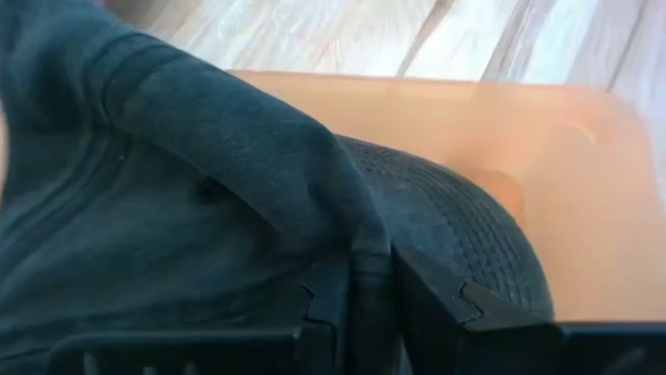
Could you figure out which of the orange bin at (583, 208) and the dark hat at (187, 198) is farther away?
The orange bin.
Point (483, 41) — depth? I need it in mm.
212 mm.
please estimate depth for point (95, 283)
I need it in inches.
4.2 in.
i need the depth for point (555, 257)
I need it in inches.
7.0 in.
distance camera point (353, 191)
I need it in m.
0.097 m.
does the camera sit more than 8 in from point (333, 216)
No.
